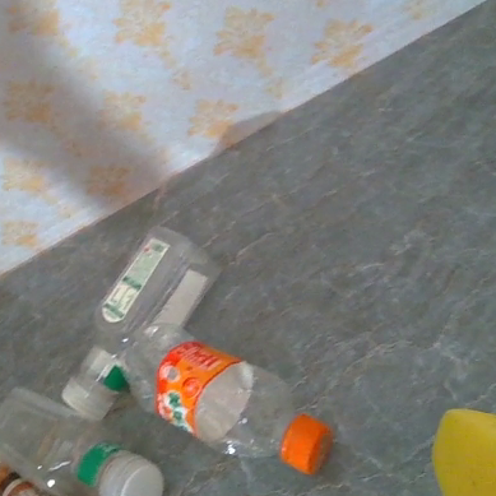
(1) Suppose a coordinate system puts the orange bottle at pixel [226, 403] at a higher x than the green-banded bottle at pixel [78, 460]. Toward which image side, right or left, does x increase?
Solution: right
(2) Using column numbers that increase to the right, is the column of the orange bottle at pixel [226, 403] the bigger number compared with the green-banded bottle at pixel [78, 460]?
Solution: yes
